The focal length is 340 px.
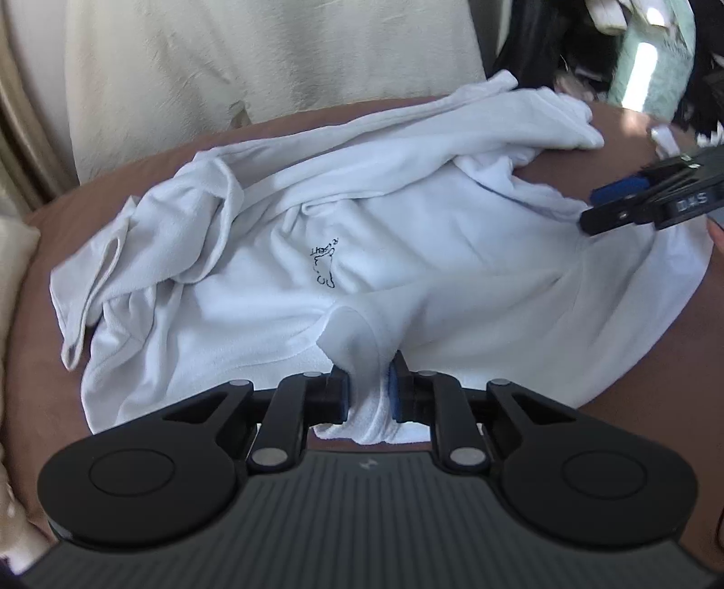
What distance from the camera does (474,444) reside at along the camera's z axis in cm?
6.4

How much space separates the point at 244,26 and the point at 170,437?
1.924 feet

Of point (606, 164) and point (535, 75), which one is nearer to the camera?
point (606, 164)

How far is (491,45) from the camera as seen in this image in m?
0.663

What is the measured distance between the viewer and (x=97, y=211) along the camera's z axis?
31.8 cm

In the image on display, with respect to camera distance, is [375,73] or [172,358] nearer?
[172,358]

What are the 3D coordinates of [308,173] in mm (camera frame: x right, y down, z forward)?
(-47, -96, 261)

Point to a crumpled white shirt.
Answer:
(407, 253)

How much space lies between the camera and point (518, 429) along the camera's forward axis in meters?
0.068

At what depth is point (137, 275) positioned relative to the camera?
0.198m

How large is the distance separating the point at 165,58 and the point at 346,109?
37.5 cm

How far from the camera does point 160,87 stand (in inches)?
17.79

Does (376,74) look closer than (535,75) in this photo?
Yes

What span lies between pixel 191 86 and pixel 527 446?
2.216ft

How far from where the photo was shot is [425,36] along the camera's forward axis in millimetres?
499

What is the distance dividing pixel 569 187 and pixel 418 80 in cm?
41.4

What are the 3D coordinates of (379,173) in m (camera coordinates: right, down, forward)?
(0.010, -0.091, 0.253)

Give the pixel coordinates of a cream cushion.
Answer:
(13,244)

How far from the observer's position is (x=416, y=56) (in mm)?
525
